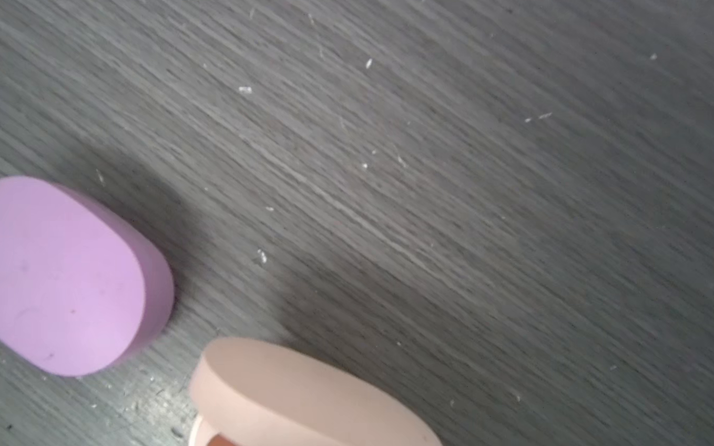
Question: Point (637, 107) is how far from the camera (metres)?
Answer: ~0.129 metres

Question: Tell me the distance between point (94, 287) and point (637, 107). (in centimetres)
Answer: ~17.5 centimetres

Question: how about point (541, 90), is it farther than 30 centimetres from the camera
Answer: No

